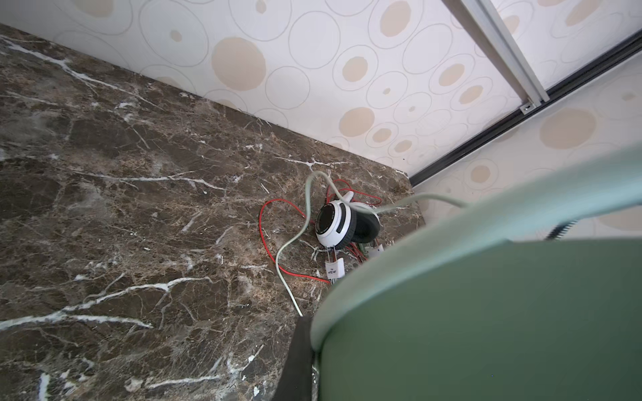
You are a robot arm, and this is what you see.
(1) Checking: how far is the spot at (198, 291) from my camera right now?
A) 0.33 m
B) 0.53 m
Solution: A
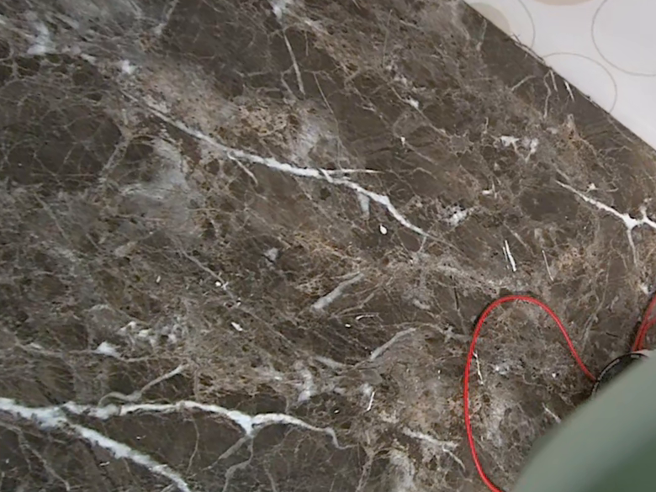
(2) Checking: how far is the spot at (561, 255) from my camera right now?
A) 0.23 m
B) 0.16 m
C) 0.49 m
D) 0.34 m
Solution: C
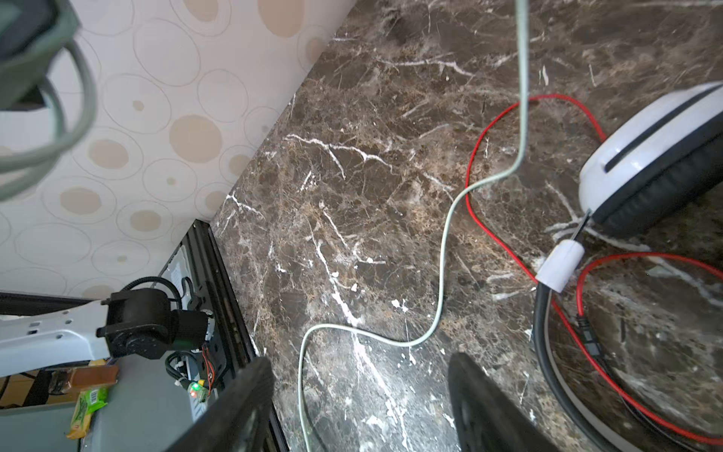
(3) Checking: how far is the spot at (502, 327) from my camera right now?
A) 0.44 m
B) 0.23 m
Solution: B
